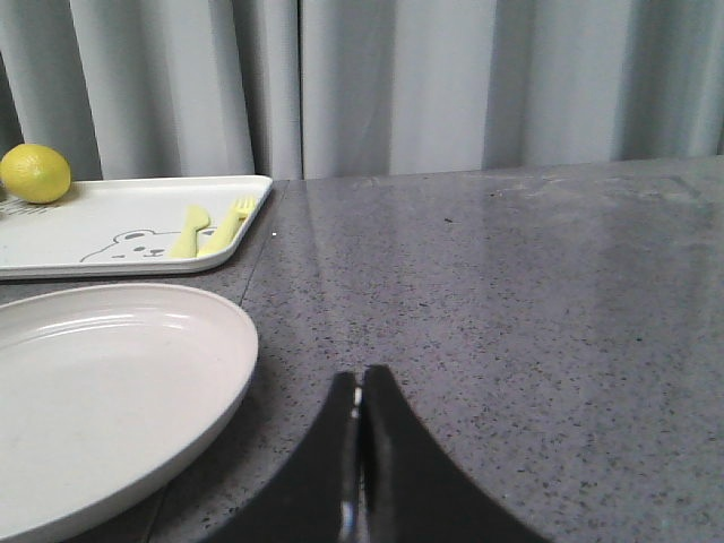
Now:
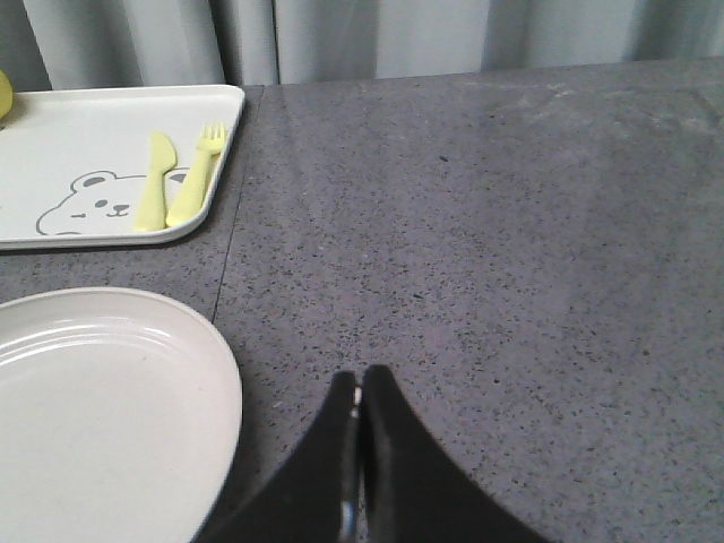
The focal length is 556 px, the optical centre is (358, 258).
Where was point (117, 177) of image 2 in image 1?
[155, 233]
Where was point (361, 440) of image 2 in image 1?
on the gripper
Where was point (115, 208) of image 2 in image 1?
[152, 251]
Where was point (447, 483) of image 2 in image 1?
on the gripper
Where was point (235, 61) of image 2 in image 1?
[266, 164]
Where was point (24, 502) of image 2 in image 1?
[45, 440]
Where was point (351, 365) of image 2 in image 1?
[359, 351]
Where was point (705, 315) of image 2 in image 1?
[694, 315]
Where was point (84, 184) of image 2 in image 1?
[125, 238]
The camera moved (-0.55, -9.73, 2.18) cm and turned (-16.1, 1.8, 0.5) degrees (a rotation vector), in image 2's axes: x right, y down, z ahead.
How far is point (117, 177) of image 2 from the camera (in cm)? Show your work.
Match in image 1: (155, 233)
Lens distortion: small
Corrected for the turn = (155, 233) rotated by (16.1, -1.8, -0.5) degrees = (122, 71)
Disparity in y = 71 − 177 = -106 px
Pixels from centre = 71 − 258 = -187 px
Depth = (focal length × move down − pixels from centre × move ahead) / disparity = (556 × (-9.73) − (-187) × 2.18) / (-106) = (-5409.88 − (-407.66)) / (-106) = -5002.22 / (-106) = 47.2 cm
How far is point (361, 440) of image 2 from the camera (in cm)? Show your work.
Match in image 1: it moves with the camera, so can't triangulate
Estimated depth ≈ 8.8 cm
